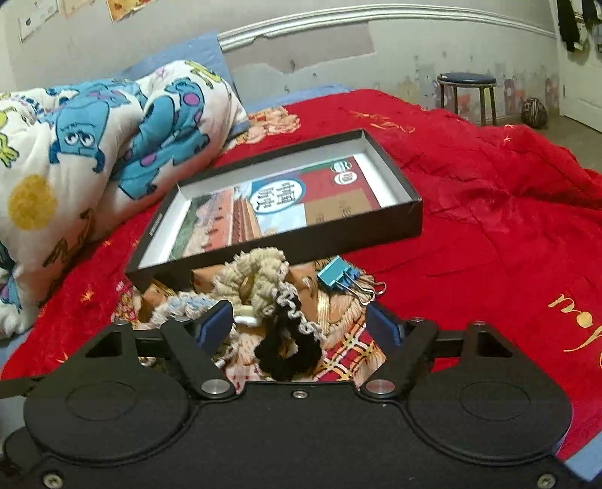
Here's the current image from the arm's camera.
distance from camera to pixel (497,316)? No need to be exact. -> Approximately 16 cm.
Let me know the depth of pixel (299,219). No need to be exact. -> The depth is 32 cm.
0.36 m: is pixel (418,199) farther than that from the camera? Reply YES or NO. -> NO.
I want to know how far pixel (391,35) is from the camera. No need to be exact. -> 113 cm.
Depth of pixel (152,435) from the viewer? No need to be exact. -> It's about 4 cm away.
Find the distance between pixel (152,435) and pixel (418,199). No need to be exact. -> Somewhere around 25 cm.
